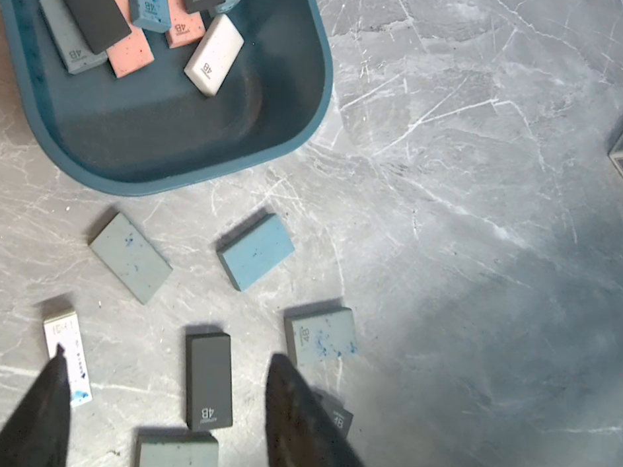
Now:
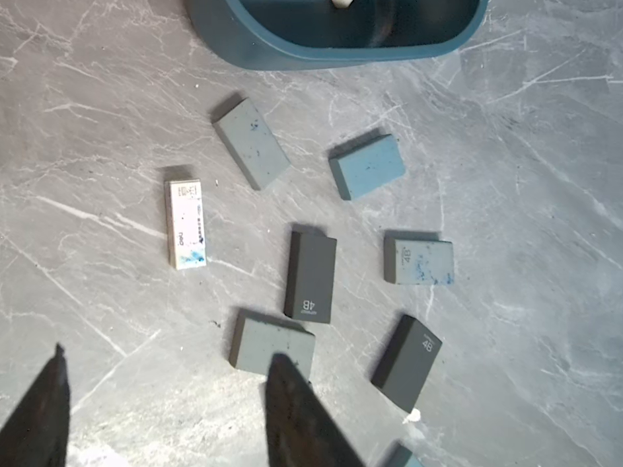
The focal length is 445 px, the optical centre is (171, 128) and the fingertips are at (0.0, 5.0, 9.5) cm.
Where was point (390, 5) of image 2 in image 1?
[258, 85]
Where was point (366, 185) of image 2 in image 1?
[255, 272]
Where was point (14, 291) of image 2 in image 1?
out of view
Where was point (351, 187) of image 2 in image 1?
[239, 278]
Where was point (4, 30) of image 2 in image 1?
out of view
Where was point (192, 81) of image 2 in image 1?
[62, 205]
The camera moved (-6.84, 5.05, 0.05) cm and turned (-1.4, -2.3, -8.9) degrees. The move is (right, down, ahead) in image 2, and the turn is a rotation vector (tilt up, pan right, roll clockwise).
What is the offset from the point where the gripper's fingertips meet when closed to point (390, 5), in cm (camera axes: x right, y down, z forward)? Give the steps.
In image 1: (258, 85)
Lens distortion: small
Corrected for the turn = (258, 85) rotated by (1.4, 2.3, 8.9) degrees = (283, 89)
Disparity in x = 283 - 390 = -107 px
Pixels from centre = 283 - 171 = 112 px
Depth = (focal length * move right - pixels from centre * move ahead) / disparity = (445 * (-6.84) - 112 * 0.05) / (-107) = (-3043.8 - 5.6) / (-107) = -3049.4 / (-107) = 28.5 cm
Right of the camera ~ 14.1 cm
Down from the camera ~ -7.4 cm
From the fingertips = (right, down, depth) - fingertips = (14.1, -7.4, 28.5) - (0.0, 5.0, 9.5) = (14.1, -12.4, 19.0) cm
Is that point where the fingertips would close? no
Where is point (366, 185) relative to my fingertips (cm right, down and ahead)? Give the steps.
In image 1: (255, 272)
Lens distortion: small
Corrected for the turn = (255, 272) rotated by (1.4, 2.3, 8.9) degrees = (250, 274)
Disparity in x = 250 - 366 = -116 px
Pixels from centre = 250 - 171 = 79 px
Depth = (focal length * move right - pixels from centre * move ahead) / disparity = (445 * (-6.84) - 79 * 0.05) / (-116) = (-3043.8 - 3.95) / (-116) = -3047.75 / (-116) = 26.3 cm
Right of the camera ~ 11.5 cm
Down from the camera ~ 3.1 cm
From the fingertips = (right, down, depth) - fingertips = (11.5, 3.1, 26.3) - (0.0, 5.0, 9.5) = (11.5, -1.9, 16.8) cm
Is that point where the fingertips would close? no
